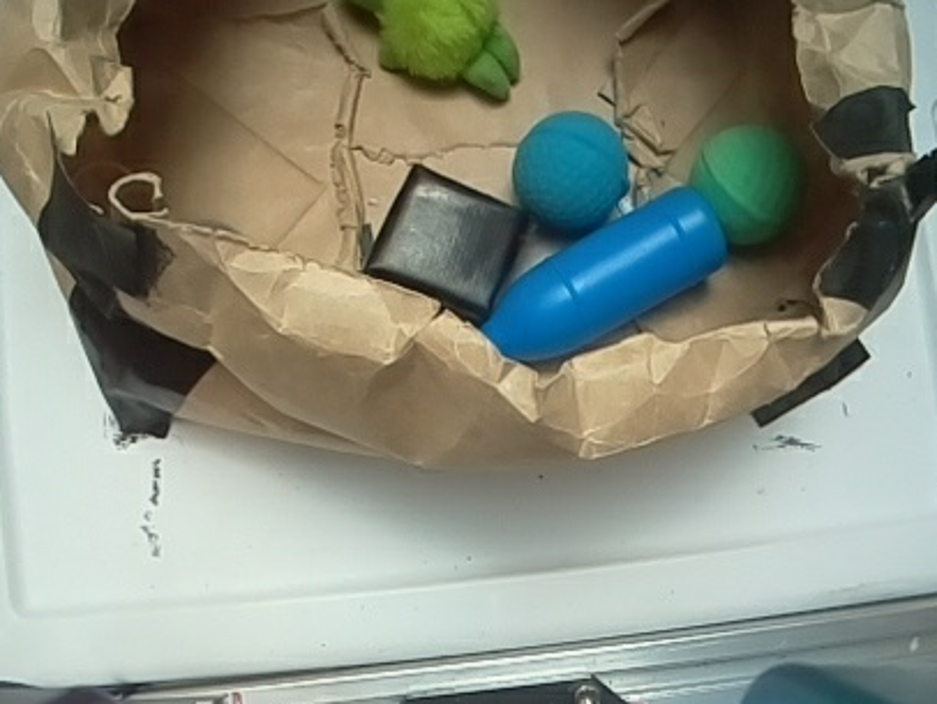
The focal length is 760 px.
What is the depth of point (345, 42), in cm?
29.8
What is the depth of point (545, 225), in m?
0.287
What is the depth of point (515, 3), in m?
0.300
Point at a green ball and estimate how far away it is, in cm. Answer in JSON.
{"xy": [748, 167], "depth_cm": 27.3}
